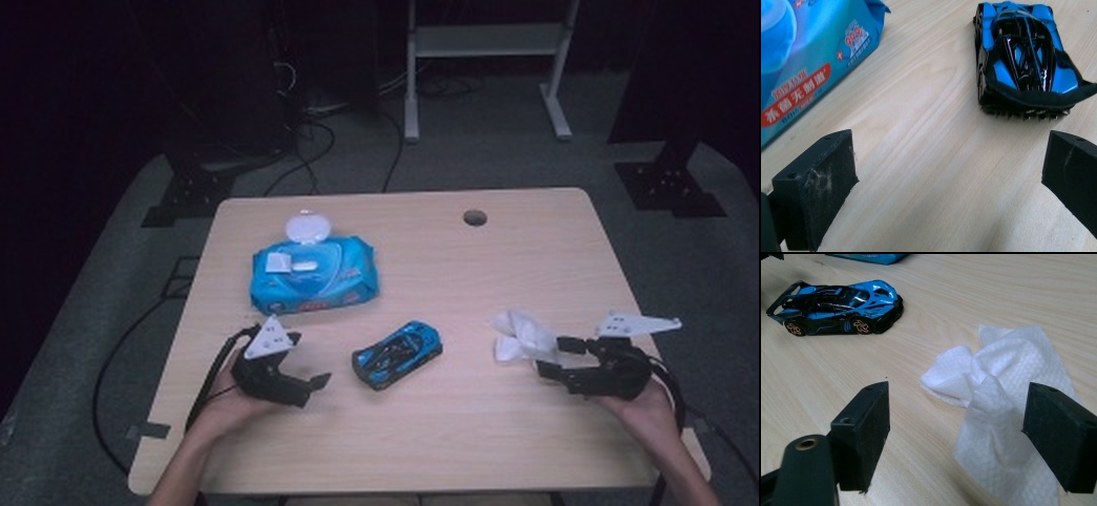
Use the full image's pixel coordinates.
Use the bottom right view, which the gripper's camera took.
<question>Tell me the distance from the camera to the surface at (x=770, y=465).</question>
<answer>0.170 m</answer>
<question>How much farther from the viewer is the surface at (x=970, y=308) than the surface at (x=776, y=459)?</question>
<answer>0.060 m</answer>
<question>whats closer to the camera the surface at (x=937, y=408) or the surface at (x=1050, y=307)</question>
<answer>The surface at (x=937, y=408)</answer>
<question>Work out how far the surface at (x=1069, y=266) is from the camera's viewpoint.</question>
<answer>0.241 m</answer>
